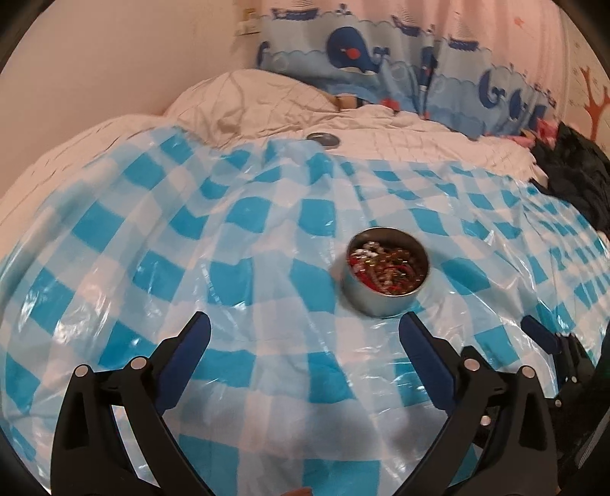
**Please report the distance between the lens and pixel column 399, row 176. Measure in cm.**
Estimated at 50 cm.

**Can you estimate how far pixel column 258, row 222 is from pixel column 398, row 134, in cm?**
Approximately 64 cm.

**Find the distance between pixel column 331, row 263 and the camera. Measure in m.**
I'd say 0.29 m.

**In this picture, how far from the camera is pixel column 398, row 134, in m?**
I'd estimate 0.69 m.

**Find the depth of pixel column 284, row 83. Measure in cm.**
83 cm, roughly.

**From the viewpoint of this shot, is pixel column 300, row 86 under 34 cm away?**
No.

